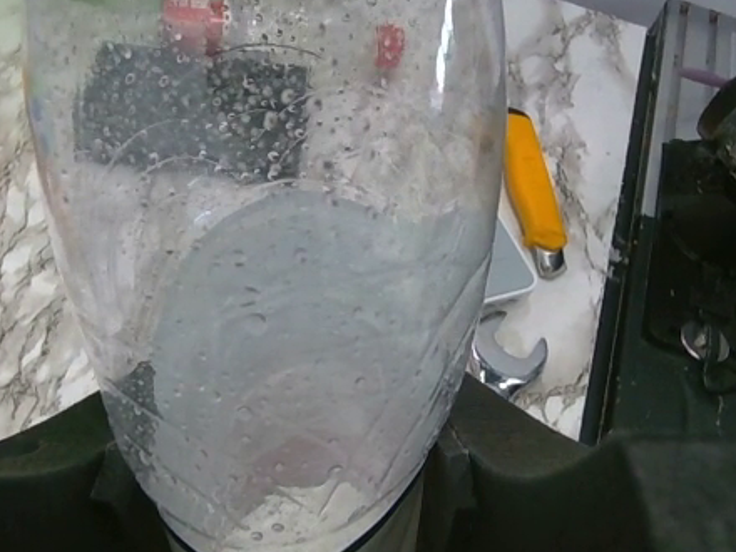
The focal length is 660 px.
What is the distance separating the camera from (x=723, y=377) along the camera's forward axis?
16.16 inches

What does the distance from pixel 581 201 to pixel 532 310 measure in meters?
0.110

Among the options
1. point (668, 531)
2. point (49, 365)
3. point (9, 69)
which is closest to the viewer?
point (668, 531)

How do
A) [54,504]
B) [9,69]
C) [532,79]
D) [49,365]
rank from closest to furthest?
[54,504] → [49,365] → [9,69] → [532,79]

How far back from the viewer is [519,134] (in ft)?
1.579

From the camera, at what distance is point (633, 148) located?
0.527 meters

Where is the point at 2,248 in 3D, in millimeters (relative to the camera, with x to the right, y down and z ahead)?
(-223, -17, 387)

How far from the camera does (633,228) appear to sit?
0.475 m

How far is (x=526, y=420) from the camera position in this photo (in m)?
0.087

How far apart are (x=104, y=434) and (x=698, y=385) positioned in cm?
40.3

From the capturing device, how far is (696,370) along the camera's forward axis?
16.27 inches

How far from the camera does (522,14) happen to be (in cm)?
61.3

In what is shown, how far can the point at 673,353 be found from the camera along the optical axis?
417 mm

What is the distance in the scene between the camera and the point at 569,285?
1.440ft

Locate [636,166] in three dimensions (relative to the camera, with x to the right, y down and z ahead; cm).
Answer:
(20.9, -8.6, 51.4)

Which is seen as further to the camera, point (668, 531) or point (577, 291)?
point (577, 291)

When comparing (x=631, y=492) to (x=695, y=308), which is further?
(x=695, y=308)

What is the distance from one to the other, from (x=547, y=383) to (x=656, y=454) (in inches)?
14.80

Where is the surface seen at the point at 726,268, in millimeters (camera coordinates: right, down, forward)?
(240, -5, 447)

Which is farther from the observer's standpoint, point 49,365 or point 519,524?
point 49,365

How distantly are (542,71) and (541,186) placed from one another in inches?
6.31

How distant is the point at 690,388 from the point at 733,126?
0.157 meters

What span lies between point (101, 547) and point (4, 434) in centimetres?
31.1
